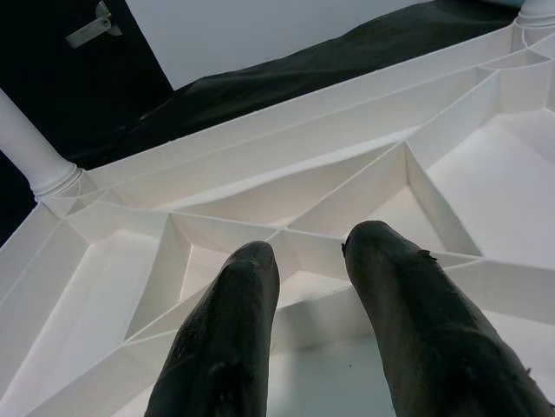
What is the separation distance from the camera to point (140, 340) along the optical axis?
0.168m

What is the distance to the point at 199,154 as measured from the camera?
1.168 ft

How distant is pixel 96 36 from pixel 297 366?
840mm

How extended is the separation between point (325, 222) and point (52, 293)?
0.785 ft

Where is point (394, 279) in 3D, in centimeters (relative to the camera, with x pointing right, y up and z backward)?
(2.3, -1.5, -7.3)

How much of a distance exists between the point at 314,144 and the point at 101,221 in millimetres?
212

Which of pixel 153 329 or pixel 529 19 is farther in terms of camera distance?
pixel 529 19

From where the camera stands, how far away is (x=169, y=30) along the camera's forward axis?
637mm

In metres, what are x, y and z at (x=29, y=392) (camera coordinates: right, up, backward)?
(-0.161, -0.117, -0.219)

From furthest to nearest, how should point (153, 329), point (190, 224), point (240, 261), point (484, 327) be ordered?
1. point (190, 224)
2. point (153, 329)
3. point (240, 261)
4. point (484, 327)

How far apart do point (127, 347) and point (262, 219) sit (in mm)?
116

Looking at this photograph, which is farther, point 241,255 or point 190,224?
point 190,224

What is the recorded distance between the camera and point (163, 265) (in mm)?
234

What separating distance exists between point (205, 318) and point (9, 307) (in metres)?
0.275

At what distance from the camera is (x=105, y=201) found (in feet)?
1.084

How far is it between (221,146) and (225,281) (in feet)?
0.950

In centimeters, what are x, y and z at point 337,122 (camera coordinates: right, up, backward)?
(4.6, 7.0, -28.9)

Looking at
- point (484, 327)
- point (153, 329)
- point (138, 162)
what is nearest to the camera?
point (484, 327)

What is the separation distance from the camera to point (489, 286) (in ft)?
0.483

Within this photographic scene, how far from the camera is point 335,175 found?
0.229 metres

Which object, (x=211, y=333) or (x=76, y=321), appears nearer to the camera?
(x=211, y=333)

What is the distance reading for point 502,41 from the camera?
0.297 m

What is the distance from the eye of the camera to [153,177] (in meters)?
0.328
